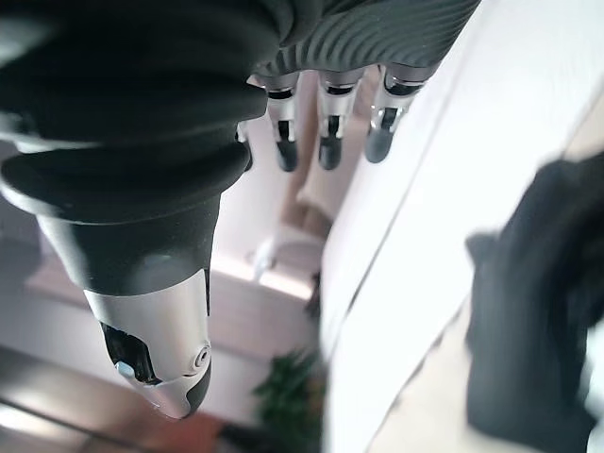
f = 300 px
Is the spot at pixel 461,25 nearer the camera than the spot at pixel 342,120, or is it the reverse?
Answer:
the spot at pixel 461,25
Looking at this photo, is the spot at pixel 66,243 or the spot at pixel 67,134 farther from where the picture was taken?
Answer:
the spot at pixel 66,243
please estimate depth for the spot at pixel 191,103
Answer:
56 millimeters
